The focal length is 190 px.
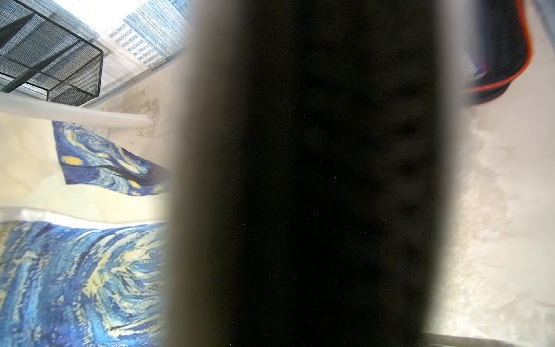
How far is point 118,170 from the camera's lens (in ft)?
0.778

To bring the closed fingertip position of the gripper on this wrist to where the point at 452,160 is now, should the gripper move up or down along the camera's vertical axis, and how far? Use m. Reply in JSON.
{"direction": "up", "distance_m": 0.063}

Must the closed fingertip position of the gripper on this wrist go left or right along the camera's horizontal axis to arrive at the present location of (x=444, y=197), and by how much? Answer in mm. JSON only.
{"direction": "right", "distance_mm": 186}

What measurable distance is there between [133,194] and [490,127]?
1.318 feet

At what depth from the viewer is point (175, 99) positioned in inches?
18.42

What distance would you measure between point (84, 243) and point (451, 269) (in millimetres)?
339

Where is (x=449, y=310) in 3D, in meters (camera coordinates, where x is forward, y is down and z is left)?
(0.193, 0.128, -0.173)

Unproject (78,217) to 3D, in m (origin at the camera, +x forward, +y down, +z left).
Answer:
(0.165, 0.036, 0.166)

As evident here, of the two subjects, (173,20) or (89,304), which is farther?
(173,20)

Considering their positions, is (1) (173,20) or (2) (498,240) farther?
(1) (173,20)

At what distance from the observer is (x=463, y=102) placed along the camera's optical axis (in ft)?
0.740

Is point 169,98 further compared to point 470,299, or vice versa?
point 169,98

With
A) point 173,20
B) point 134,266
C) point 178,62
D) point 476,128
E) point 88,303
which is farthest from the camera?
point 178,62

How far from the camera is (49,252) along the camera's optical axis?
0.139 meters

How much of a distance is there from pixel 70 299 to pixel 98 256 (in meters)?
0.029

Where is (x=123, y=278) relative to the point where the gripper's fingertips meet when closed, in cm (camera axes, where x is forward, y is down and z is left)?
(7.6, 3.6, 13.3)

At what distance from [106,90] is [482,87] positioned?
0.913 metres

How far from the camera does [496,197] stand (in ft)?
0.644

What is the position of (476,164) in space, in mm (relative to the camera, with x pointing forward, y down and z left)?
(208, -7, -217)

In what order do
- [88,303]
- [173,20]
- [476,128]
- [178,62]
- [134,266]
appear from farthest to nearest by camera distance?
[178,62], [173,20], [476,128], [134,266], [88,303]

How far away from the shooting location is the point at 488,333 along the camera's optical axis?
0.586ft

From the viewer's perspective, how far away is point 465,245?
0.198 metres

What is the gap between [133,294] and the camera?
0.173m

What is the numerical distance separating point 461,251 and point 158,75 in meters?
0.675

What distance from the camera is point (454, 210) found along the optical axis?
8.18 inches

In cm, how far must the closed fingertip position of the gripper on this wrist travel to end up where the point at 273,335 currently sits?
12.8

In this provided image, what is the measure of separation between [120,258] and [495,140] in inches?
15.27
